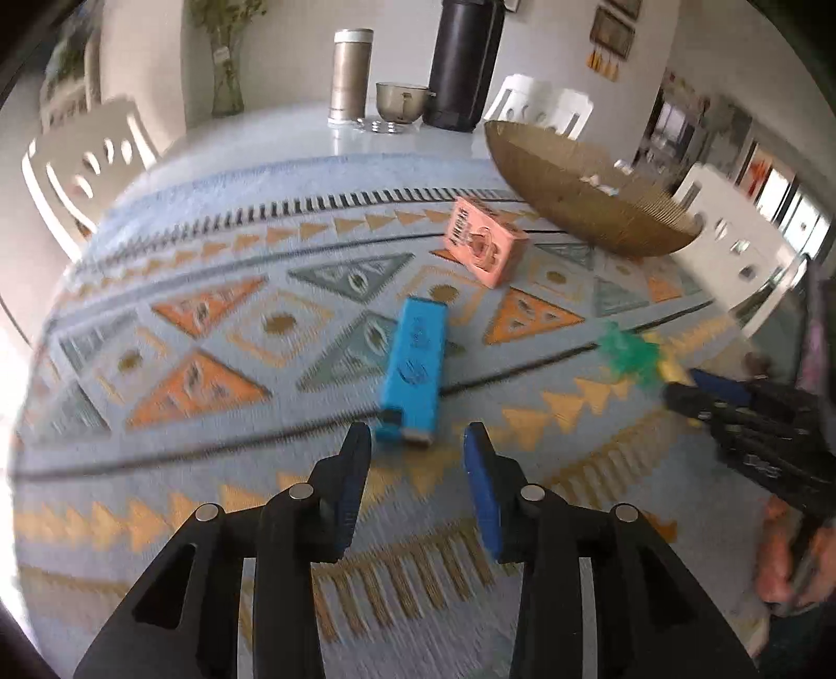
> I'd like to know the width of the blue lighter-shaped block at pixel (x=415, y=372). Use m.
0.024
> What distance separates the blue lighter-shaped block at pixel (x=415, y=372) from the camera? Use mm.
141
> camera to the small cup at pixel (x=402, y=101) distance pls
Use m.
0.450
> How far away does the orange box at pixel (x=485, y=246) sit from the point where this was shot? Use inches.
7.6
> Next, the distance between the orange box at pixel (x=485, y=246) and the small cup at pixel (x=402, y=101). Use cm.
46.2
